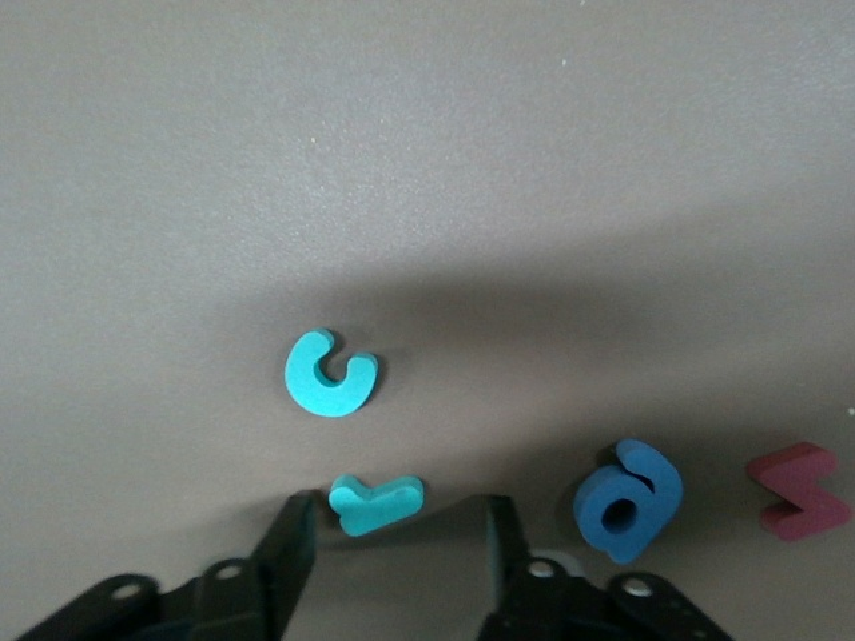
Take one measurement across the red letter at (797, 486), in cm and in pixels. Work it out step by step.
True size: about 2.6 cm
Edge pixels: (786, 448), (812, 535)
Size in the image = sqrt((812 - 786)^2 + (535 - 448)^2) = 91 px
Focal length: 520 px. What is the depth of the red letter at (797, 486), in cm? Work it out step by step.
Depth = focal length * true size / size in the image = 520 * 2.6 / 91 = 14.9 cm
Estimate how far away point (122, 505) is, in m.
0.157
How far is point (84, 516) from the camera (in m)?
0.158
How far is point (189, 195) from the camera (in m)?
0.144
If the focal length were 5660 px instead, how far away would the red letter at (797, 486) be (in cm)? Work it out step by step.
Depth = focal length * true size / size in the image = 5660 * 2.6 / 91 = 161.7 cm
